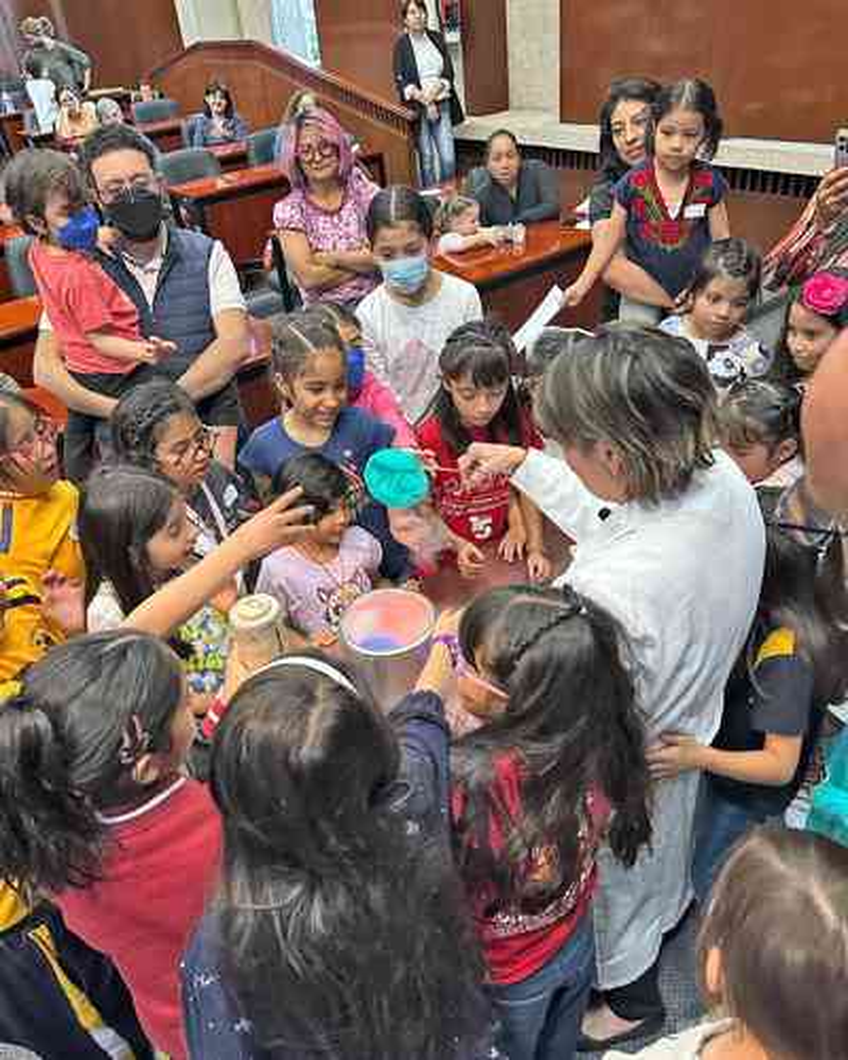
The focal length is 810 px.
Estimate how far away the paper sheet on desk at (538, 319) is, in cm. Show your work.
Edge pixels: (562, 290), (515, 349)
True size ~ 20.8 cm
Size in pixels = sqrt((562 - 515)**2 + (349 - 290)**2) = 75 px
Distance = focal length * true size / size in pixels = 810 * 20.8 / 75 = 224.6 cm
